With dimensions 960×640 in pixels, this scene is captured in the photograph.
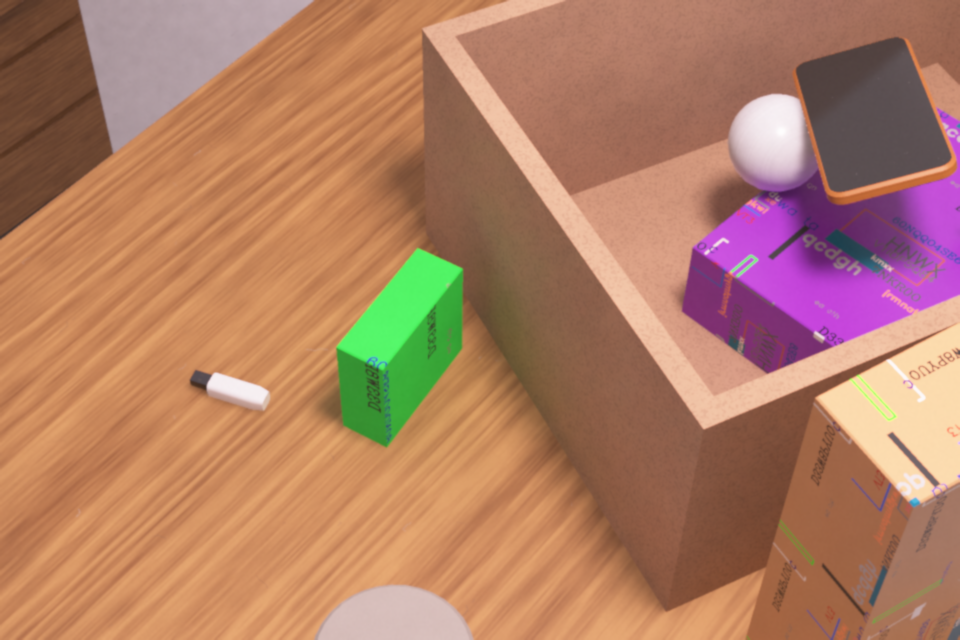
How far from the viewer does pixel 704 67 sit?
103.0 cm

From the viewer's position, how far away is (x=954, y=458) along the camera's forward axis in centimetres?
61.0

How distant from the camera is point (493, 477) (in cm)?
93.0

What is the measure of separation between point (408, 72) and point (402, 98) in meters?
0.026

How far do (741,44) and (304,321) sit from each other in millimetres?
322

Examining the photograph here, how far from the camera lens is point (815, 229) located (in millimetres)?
965

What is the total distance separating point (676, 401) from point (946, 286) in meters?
0.254

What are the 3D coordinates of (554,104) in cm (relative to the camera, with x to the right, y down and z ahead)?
(4.5, -12.9, 98.9)

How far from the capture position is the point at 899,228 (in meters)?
0.966

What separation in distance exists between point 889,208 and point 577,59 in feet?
0.672

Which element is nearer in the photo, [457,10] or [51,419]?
[51,419]

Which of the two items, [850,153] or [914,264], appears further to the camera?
[914,264]

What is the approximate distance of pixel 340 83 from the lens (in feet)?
3.706

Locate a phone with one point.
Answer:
(872, 121)

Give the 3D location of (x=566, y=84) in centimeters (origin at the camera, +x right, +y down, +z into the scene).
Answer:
(5.1, -14.0, 98.1)

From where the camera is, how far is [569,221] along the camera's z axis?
82.3cm

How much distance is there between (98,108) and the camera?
1995 millimetres

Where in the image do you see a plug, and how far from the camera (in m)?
(231, 390), 0.952 m

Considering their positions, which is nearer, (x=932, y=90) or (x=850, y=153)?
(x=850, y=153)
